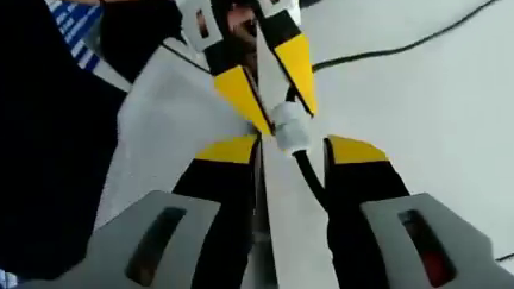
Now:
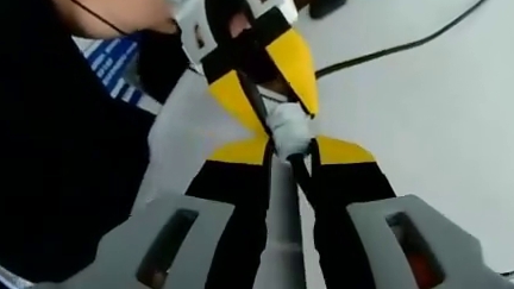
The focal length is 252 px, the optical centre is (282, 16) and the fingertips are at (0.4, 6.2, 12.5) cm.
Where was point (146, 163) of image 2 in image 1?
[115, 144]
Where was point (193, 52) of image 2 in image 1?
[195, 40]
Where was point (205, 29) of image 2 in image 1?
[209, 18]
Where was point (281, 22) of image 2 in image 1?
[291, 26]
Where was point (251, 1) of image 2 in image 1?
[261, 0]
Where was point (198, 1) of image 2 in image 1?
out of view
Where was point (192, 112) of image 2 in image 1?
[161, 92]
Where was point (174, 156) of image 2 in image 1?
[143, 137]
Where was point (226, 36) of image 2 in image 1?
[227, 27]
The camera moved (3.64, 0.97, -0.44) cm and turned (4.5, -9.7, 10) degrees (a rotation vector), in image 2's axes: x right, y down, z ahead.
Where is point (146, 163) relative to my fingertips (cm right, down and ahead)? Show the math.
Same point in image 1: (115, 144)
Lens distortion: too large to triangulate
Depth by eye ≈ 24.6 cm
Right of the camera ≈ -17.2 cm
Down from the camera ≈ 18.6 cm
From the fingertips = (right, down, depth) - fingertips = (-17.2, 18.6, 24.6) - (0.4, 6.2, 12.5) = (-17.6, 12.4, 12.1) cm
Between the fingers? no
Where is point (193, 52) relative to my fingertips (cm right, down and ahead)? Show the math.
Same point in image 1: (195, 40)
Lens distortion: small
Corrected for the turn = (195, 40) rotated by (-4.5, 9.7, -10) degrees = (247, 69)
Disparity in x = 247 - 193 = 54 px
Pixels from centre = 247 - 282 = -35 px
Depth = (focal length * move right - pixels from centre * move ahead) / disparity = (252 * 3.64 - (-35) * (-0.44)) / 54 = (917.28 - 15.4) / 54 = 901.88 / 54 = 16.7 cm
Right of the camera ≈ -6.2 cm
Down from the camera ≈ 2.5 cm
From the fingertips = (right, down, depth) - fingertips = (-6.2, 2.5, 16.7) - (0.4, 6.2, 12.5) = (-6.6, -3.7, 4.2) cm
Between the fingers? no
